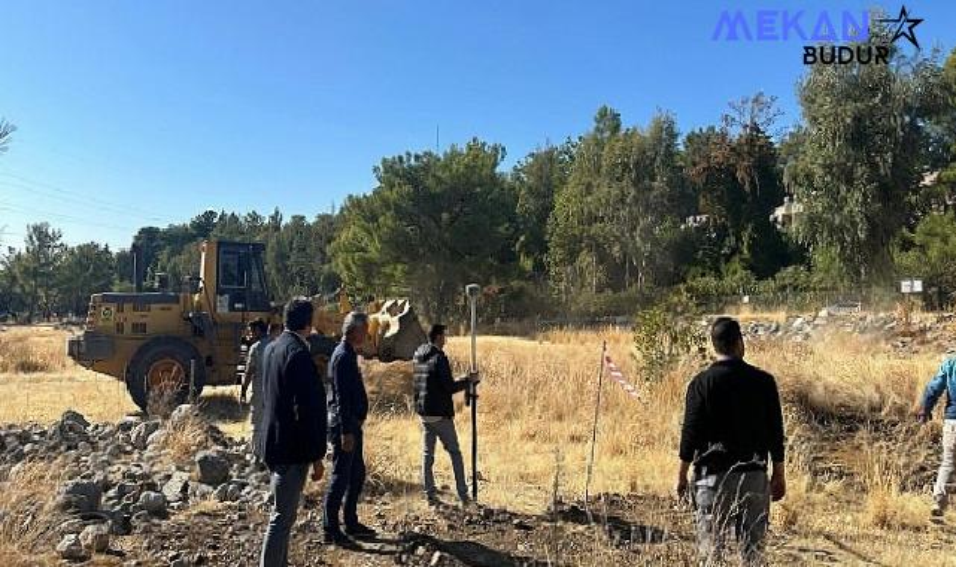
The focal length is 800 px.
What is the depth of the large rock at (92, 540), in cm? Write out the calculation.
Edge pixels: (79, 537), (109, 537)
Physical size ≈ 19.9 cm
Size in pixels = 109 - 79 = 30 px
Depth = focal length * physical size / size in pixels = 800 * 19.9 / 30 = 530.7 cm
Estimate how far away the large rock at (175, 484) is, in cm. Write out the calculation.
Edge pixels: (175, 471), (175, 501)
Physical size ≈ 25.9 cm
Size in pixels = 501 - 471 = 30 px
Depth = focal length * physical size / size in pixels = 800 * 25.9 / 30 = 690.7 cm
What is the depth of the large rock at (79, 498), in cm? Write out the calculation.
Edge pixels: (57, 496), (102, 496)
Physical size ≈ 33.4 cm
Size in pixels = 102 - 57 = 45 px
Depth = focal length * physical size / size in pixels = 800 * 33.4 / 45 = 593.8 cm
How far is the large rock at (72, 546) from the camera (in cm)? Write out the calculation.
Edge pixels: (56, 550), (86, 550)
Physical size ≈ 19.1 cm
Size in pixels = 86 - 56 = 30 px
Depth = focal length * physical size / size in pixels = 800 * 19.1 / 30 = 509.3 cm
